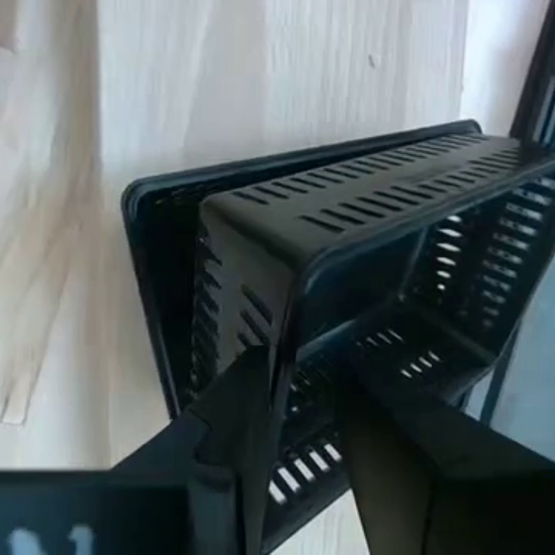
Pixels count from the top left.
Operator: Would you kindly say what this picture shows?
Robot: It shows a dark gripper at a tilted black slotted basket, with another black basket beneath it on a pale wood-grain surface.
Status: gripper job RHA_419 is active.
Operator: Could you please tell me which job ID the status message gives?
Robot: RHA_419
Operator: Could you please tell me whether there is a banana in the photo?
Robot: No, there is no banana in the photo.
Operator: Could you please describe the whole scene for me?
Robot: A dark gripper is reaching towards a black plastic basket with slotted sides, which is tilted over another black basket. They are above a pale surface with a wood-grain look. Part of another dark object can be seen at the upper right edge.
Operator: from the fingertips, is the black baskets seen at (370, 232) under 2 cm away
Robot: no
